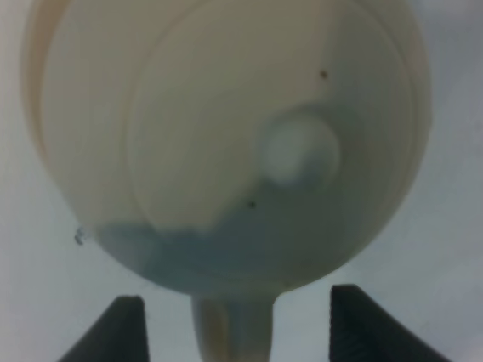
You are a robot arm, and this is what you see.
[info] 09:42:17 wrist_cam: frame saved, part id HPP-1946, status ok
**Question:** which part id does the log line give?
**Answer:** the part id in the log is HPP-1946.

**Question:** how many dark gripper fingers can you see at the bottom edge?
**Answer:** there are two dark gripper fingers.

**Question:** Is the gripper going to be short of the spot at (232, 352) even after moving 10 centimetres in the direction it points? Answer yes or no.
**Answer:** no

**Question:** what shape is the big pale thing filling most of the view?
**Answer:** round, like a disc

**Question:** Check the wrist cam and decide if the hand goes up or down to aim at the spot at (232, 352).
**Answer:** down

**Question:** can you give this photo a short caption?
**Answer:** blurry close-up of a pale object above a gripper

